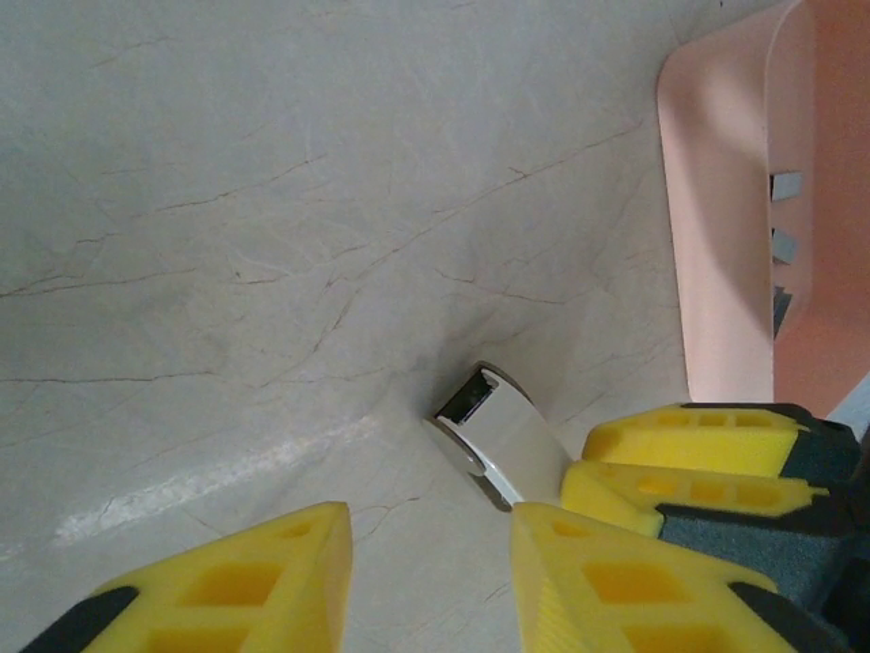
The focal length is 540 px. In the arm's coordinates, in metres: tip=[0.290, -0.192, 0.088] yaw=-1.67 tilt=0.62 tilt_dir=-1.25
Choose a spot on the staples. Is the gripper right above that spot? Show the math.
Staples: pixel (786, 184)
Spot straight below the gripper: (291, 409)
Offset right in the picture: about 0.245 m
Offset up in the picture: about 0.066 m
Picture right, in the arm's axes = (cos(yaw), sin(yaw)) = (cos(-1.67), sin(-1.67)) = (-0.099, -0.995)
Picture up, in the arm's axes = (-sin(yaw), cos(yaw)) = (0.995, -0.099)
Move = offset right * picture right + offset up * picture up = 0.245 * (-0.099, -0.995) + 0.066 * (0.995, -0.099) = (0.041, -0.250) m
New position = tip + move = (0.290, -0.192) + (0.041, -0.250) = (0.331, -0.442) m
Distance to move = sqrt(0.041^2 + (-0.250)^2) = 0.253 m
Lined up (within 0.02 m)? 0.253 >= 0.02, so no
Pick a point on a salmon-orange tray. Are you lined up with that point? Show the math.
Salmon-orange tray: pixel (721, 204)
Spot straight below the gripper: (291, 409)
Offset right in the picture: about 0.160 m
Offset up in the picture: about 0.056 m
Picture right, in the arm's axes = (cos(yaw), sin(yaw)) = (cos(-1.67), sin(-1.67)) = (-0.099, -0.995)
Picture up, in the arm's axes = (-sin(yaw), cos(yaw)) = (0.995, -0.099)
Move = offset right * picture right + offset up * picture up = 0.160 * (-0.099, -0.995) + 0.056 * (0.995, -0.099) = (0.040, -0.165) m
New position = tip + move = (0.290, -0.192) + (0.040, -0.165) = (0.330, -0.357) m
Distance to move = sqrt(0.040^2 + (-0.165)^2) = 0.170 m
Lined up (within 0.02 m)? 0.170 >= 0.02, so no
